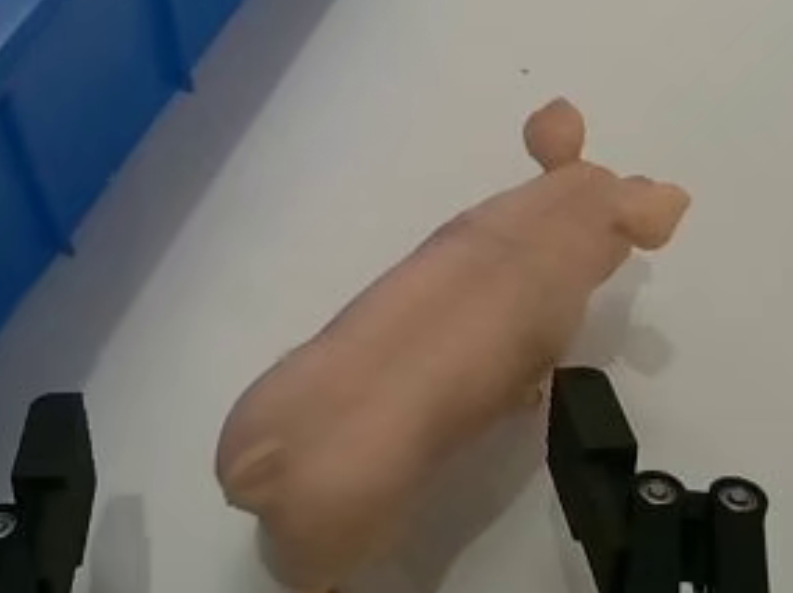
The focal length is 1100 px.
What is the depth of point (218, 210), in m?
0.231
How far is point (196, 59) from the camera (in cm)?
25.2
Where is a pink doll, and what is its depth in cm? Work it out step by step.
Position in the image: (446, 318)
Endpoints: (373, 283), (507, 417)
Apparent span = √((507 − 373)² + (417 − 283)²) = 190 px
Physical span ≈ 2.8 cm
Depth = focal length × physical span / apparent span = 1100 × 2.8 / 190 = 16.2 cm
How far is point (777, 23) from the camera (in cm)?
26.0
